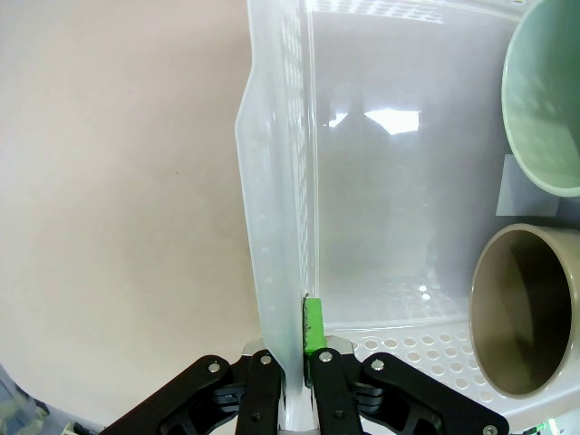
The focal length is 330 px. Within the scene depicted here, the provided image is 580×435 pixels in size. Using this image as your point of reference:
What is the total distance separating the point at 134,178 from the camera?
17.7 centimetres

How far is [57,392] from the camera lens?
307 mm

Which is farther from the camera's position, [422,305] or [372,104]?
[422,305]

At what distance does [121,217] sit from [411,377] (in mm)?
183

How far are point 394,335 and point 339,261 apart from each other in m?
0.066

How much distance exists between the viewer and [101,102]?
0.525ft

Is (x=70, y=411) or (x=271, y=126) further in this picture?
(x=70, y=411)

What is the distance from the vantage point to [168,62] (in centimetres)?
14.9

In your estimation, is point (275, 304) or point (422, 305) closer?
point (275, 304)

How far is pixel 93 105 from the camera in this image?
0.529 feet

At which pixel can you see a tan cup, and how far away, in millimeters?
[525, 314], 172 millimeters

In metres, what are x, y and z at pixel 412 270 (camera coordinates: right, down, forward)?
(0.078, 0.031, 0.197)

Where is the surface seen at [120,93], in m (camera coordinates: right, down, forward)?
(-0.094, -0.072, 0.158)

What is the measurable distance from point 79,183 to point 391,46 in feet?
0.667

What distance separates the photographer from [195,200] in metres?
0.180

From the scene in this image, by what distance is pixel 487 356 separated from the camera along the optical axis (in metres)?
0.162

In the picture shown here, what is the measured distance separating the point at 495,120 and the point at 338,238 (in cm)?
11.7

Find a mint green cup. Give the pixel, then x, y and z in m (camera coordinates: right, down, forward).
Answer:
(544, 101), at (0.151, -0.072, 0.143)

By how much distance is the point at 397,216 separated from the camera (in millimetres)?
185
